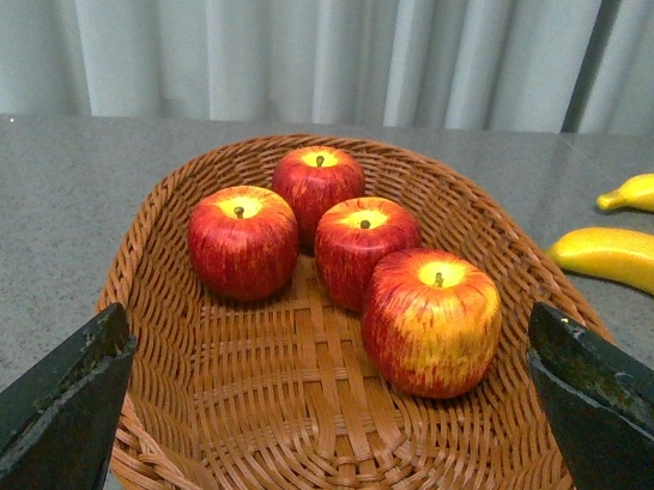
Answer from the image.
How far must the end effector move forward until its tips are level with the apple basket located at x=153, y=273 (centimeters)? A rough figure will do. -> 14 centimetres
Compared with the jaws, is the apple basket located at x=153, y=273 on the left or the right? -> left
